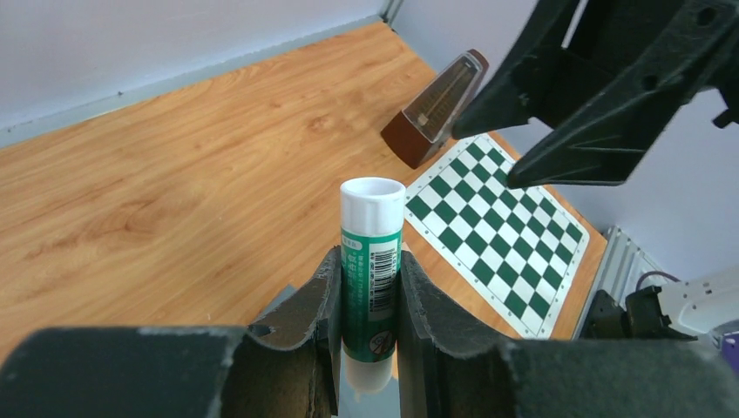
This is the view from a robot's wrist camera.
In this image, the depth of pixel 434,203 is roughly 0.648 meters.
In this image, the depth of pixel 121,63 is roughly 0.484 meters.
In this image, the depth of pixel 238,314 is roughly 0.435 meters.
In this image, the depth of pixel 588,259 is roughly 0.749 meters.
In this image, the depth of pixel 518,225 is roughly 0.712 meters.
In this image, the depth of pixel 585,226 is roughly 0.798 meters.
